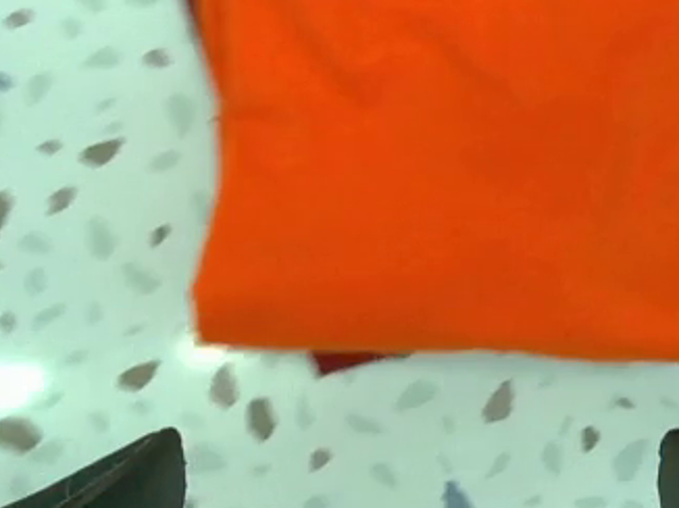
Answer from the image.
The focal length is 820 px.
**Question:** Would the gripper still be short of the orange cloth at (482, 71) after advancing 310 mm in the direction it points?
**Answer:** no

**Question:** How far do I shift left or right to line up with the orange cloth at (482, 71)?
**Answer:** 23 mm right

